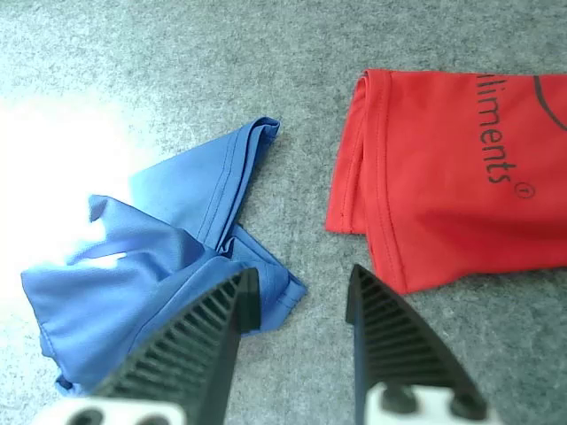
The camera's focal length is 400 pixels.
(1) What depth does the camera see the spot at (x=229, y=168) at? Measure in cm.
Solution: Depth: 30.2 cm.
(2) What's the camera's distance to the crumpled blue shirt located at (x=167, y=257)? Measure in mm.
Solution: Around 266 mm.
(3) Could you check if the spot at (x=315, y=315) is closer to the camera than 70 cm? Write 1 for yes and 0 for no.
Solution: 1
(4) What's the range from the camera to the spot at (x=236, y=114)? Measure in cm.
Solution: That's 32.7 cm.
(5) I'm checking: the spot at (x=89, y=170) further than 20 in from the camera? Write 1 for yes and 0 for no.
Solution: 0
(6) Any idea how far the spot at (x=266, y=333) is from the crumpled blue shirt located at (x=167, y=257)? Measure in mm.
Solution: approx 87 mm
